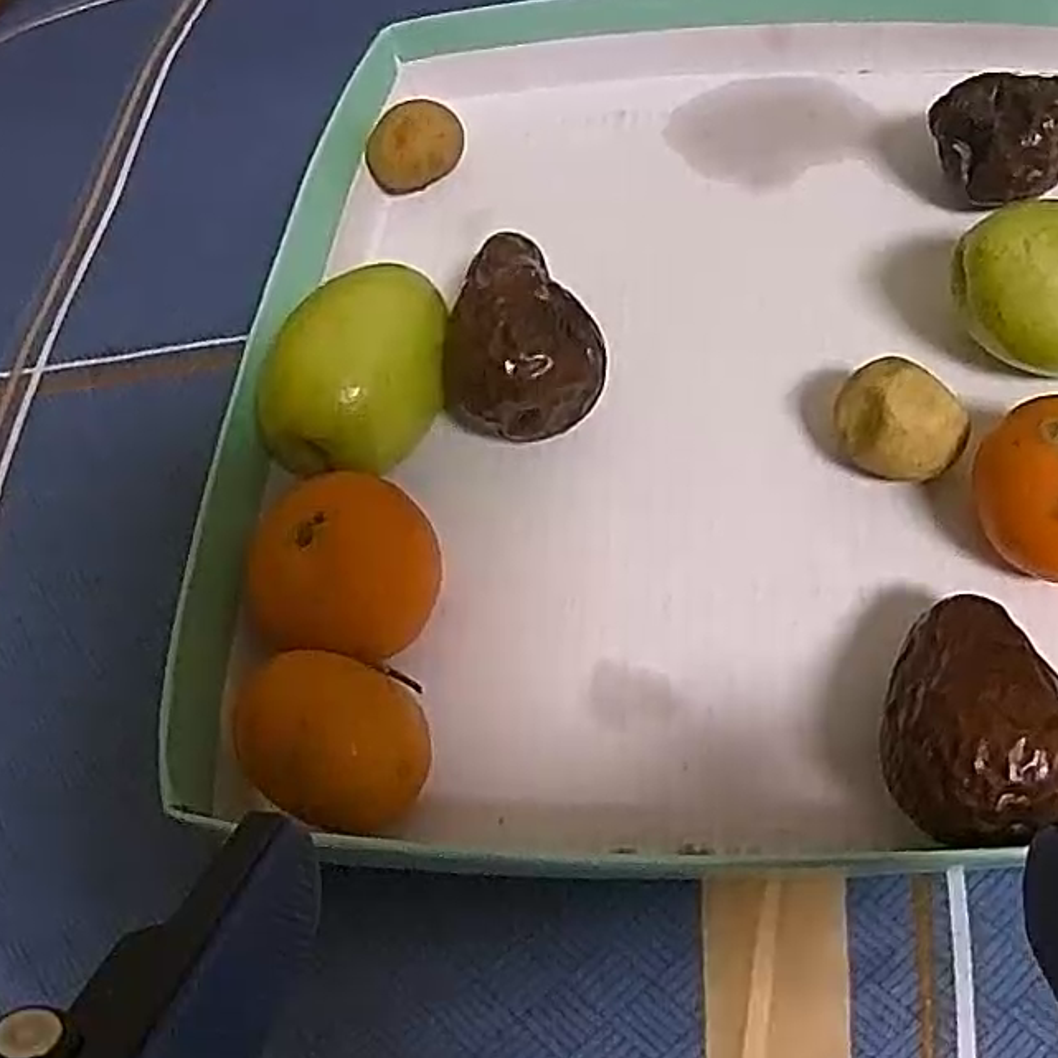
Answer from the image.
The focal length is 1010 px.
The arm must reach the small tan fruit at x=415, y=147, starting from the dark round fruit at x=1004, y=134; which direction across the image is that, left or right?
=> left
From the camera's view, which side of the dark round fruit at x=1004, y=134 faces away from the small tan fruit at x=415, y=147, right or left, so a sideways reach there won't hit the small tan fruit at x=415, y=147?
=> right
Suppose the image is rotated so its right edge becomes the top edge. Would the green fruit at x=352, y=370 be below or above the dark wrinkled avocado?
=> below
If we cropped this photo down to only its left half, would the green fruit at x=352, y=370 still be in it?
=> yes
